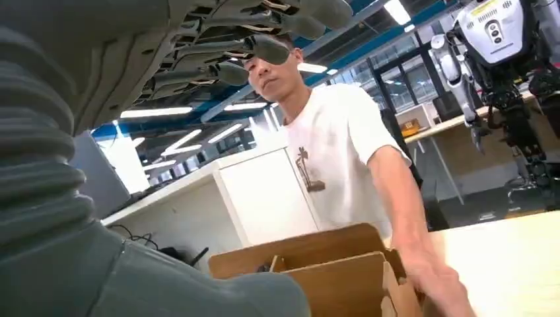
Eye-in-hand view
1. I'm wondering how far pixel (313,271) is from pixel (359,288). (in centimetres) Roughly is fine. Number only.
3
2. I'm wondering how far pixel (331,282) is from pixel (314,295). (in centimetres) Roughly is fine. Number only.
2
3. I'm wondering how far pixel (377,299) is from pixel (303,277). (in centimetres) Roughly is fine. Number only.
5
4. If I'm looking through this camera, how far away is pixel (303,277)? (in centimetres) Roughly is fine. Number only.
22
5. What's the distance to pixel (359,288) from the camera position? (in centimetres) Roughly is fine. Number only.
20
